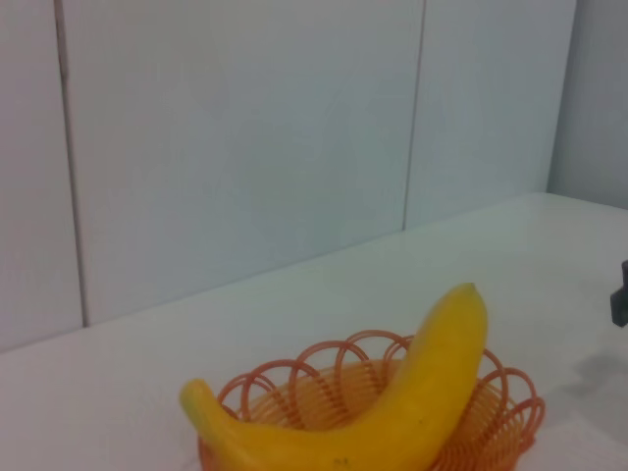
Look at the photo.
**Checking: how far is the spot at pixel (154, 191) from my camera right now? Use cm. Just the number.**
44.8

**Can you tell how far the spot at pixel (244, 41) is from the camera? Use cm. Just the number.**
45.8

**Is it the case that the spot at pixel (90, 288) is closer to the camera than the spot at pixel (95, 440)?**
no

**What's the depth of the spot at pixel (345, 176) in this frame? Use cm. Just the number.**
59.2

**Tell me the distance between the camera and the spot at pixel (376, 42). Use cm. Just the number.**
55.9

**For the log: distance between the spot at pixel (244, 41) and the spot at pixel (154, 191)? Use cm. Just the number.**
13.3

**What distance separates the spot at pixel (270, 244) from the camera? Use cm. Just the number.**
55.2

